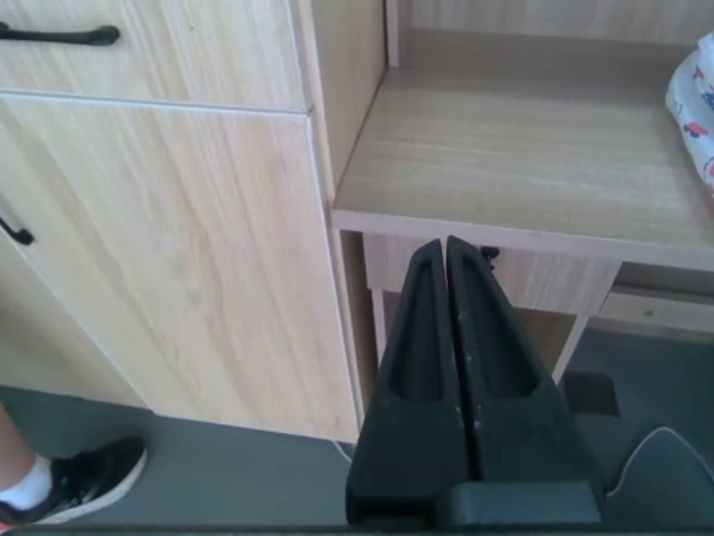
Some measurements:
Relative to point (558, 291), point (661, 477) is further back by 32.8 cm.
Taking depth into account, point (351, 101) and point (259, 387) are 45.4 cm apart.
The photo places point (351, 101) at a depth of 50.9 cm.
